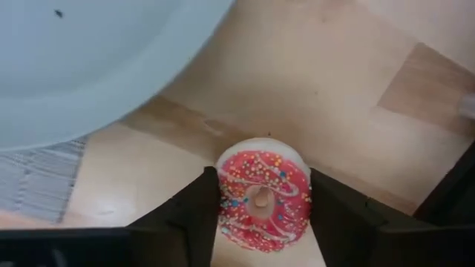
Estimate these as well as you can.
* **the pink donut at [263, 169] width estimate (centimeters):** 3.5
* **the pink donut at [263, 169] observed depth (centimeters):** 9.0
